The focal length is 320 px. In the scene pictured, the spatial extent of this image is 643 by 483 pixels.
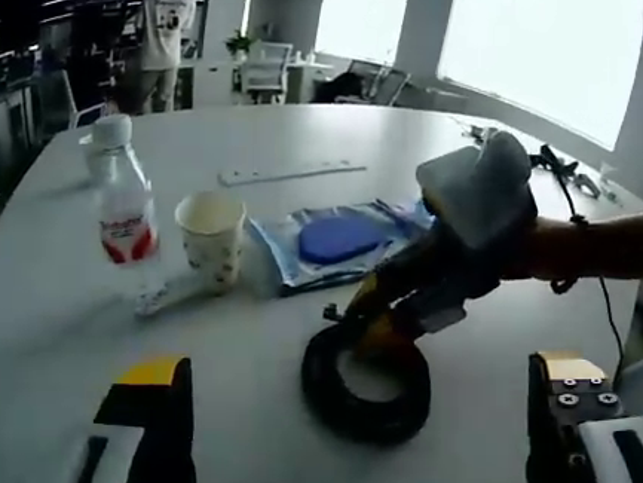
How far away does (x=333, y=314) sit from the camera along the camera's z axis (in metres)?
0.282

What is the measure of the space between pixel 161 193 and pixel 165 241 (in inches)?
5.20

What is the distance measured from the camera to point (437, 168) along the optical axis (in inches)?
7.96

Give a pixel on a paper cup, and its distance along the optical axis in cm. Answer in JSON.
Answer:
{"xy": [211, 240], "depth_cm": 25.4}

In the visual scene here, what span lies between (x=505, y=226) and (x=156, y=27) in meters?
2.693

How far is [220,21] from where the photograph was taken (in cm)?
439.6

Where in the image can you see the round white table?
(37, 305)

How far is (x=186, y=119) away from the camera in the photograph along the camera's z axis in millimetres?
800

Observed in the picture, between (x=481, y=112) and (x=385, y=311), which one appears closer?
(x=385, y=311)

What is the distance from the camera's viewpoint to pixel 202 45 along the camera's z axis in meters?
4.521

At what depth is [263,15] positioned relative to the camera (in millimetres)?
5038

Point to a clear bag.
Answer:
[342, 240]

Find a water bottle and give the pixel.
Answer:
(122, 210)

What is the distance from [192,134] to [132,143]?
15.3 centimetres

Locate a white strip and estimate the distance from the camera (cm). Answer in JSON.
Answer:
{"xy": [290, 173], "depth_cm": 55.5}

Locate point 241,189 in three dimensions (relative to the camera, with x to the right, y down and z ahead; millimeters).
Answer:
(-129, -82, 487)

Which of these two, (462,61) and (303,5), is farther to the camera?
(303,5)

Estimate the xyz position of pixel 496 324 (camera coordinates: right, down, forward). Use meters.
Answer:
(0.191, 0.095, 0.300)

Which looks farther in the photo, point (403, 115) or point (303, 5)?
point (303, 5)

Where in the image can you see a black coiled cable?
[363, 430]

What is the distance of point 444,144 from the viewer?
89.4 centimetres

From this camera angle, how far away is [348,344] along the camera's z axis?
267mm

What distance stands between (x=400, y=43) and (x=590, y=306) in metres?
3.346
